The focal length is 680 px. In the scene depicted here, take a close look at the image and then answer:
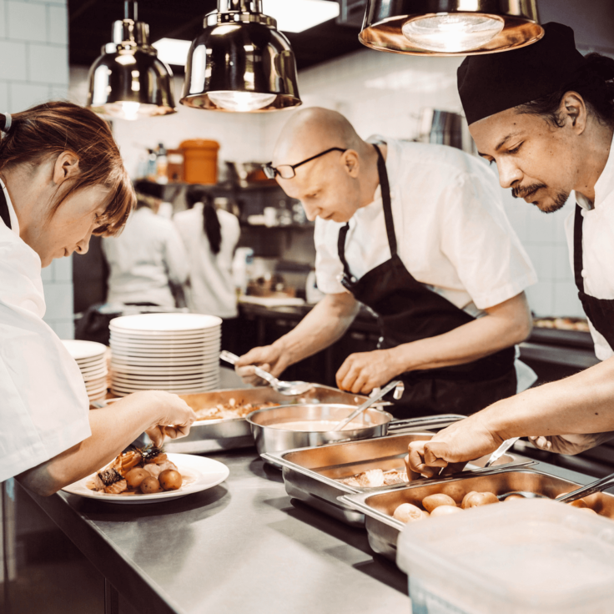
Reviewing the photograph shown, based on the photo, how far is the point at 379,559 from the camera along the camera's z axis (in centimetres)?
112

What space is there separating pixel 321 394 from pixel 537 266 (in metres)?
2.91

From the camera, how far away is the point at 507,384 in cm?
230

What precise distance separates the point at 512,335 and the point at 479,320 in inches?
4.6

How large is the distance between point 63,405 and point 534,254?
156 inches

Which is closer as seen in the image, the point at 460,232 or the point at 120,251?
the point at 460,232

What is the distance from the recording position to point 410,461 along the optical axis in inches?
49.4

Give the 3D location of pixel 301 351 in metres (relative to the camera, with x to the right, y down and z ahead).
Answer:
(-0.02, 0.17, 2.59)

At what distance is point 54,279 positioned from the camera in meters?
3.51

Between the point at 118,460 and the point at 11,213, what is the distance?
58 cm

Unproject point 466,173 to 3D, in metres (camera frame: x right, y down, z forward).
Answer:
(0.52, -0.44, 2.23)

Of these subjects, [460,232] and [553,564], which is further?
[460,232]

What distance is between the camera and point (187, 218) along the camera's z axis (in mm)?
5914

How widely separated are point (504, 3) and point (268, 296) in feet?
18.4

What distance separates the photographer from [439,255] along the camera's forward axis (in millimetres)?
2264

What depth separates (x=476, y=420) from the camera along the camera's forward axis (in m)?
1.29

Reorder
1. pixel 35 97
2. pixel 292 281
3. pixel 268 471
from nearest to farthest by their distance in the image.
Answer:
pixel 268 471 < pixel 35 97 < pixel 292 281

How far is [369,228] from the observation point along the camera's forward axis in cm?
241

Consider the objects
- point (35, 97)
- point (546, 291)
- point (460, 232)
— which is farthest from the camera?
point (546, 291)

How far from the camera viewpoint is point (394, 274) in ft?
7.63

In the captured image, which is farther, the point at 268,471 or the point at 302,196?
the point at 302,196

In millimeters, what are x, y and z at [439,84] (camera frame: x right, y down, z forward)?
(1035, -1741, 5328)

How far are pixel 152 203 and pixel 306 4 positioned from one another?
2097 millimetres
